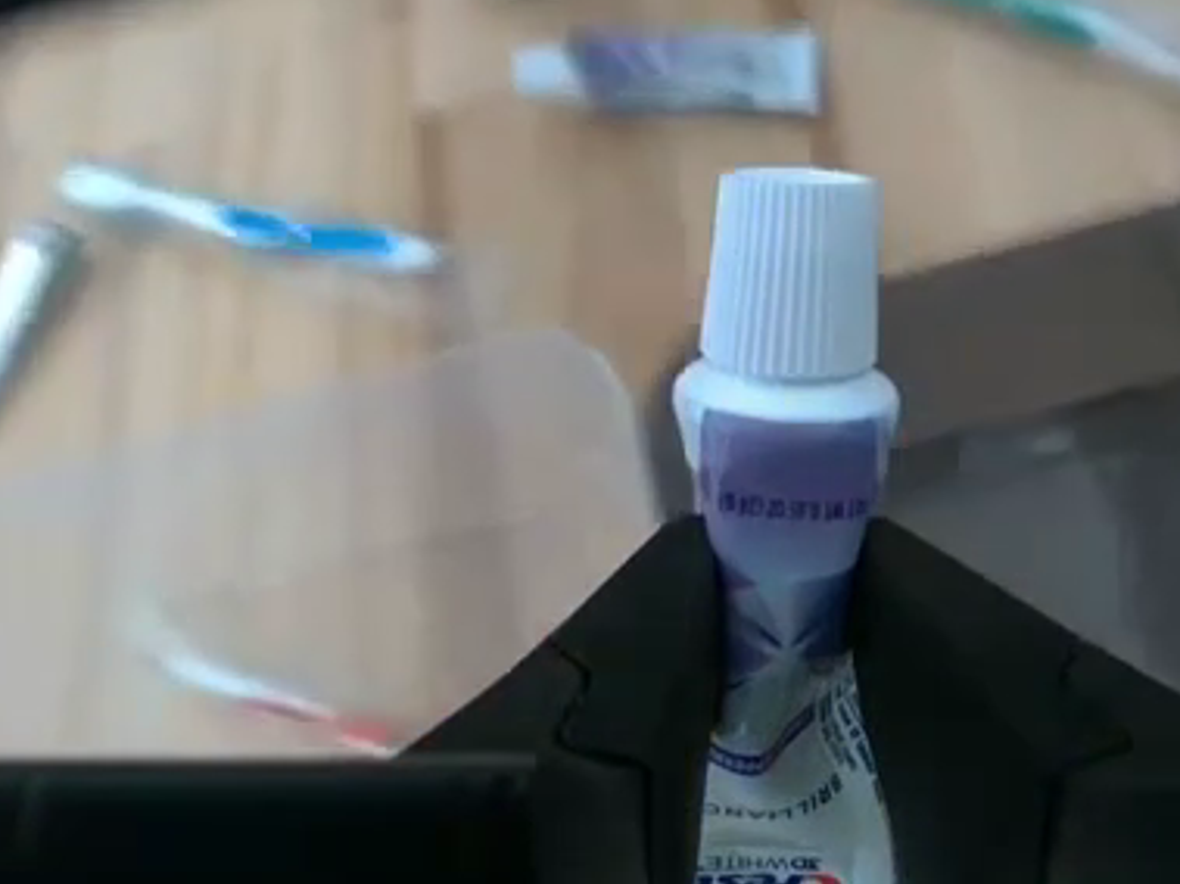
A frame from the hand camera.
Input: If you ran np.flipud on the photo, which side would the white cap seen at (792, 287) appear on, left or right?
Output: right
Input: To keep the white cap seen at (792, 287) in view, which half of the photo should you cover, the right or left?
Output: left
